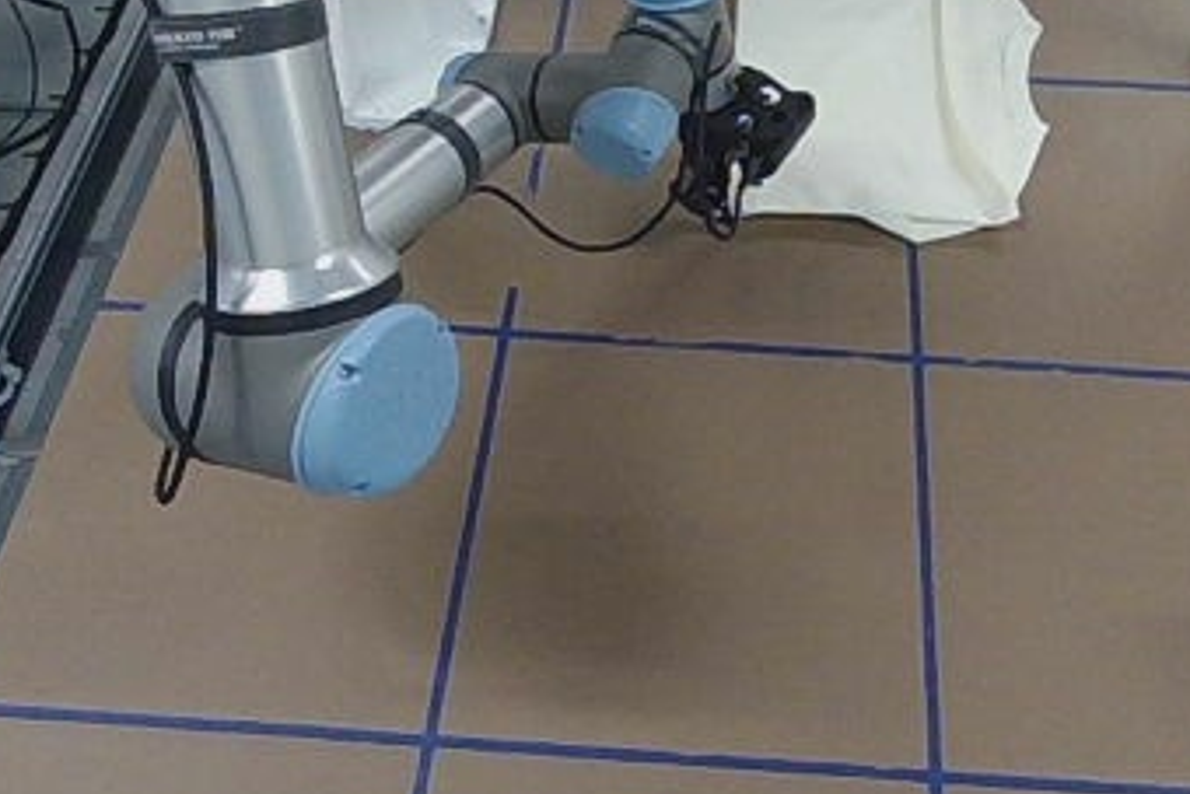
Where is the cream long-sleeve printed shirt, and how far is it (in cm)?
(915, 50), 147.4 cm
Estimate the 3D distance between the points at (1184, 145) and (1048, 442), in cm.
43.7
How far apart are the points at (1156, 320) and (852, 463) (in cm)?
35.4
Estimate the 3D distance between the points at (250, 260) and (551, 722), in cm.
48.6
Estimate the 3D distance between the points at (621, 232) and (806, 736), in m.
0.56
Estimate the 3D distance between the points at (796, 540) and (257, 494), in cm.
48.1
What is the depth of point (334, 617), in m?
1.08
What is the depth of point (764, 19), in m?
1.51
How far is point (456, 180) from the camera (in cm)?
100.4
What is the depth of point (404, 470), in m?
0.76
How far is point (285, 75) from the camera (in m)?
0.67
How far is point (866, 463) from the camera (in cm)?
117.3
